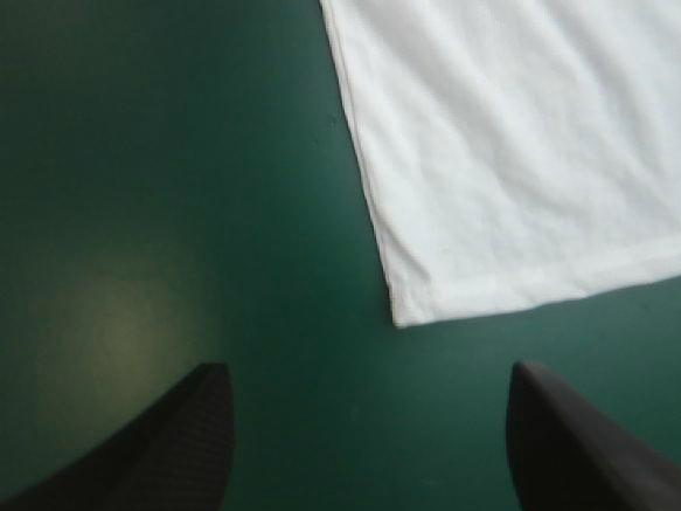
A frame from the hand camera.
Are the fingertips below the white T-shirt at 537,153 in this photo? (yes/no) Yes
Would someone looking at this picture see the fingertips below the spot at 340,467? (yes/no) No
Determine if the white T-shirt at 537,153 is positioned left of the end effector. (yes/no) No
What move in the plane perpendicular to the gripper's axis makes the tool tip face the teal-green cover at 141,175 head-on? Left by 11.1 centimetres and up by 0.6 centimetres
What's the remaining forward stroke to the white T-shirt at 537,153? 17.7 centimetres
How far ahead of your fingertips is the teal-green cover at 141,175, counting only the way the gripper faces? 17.9 centimetres
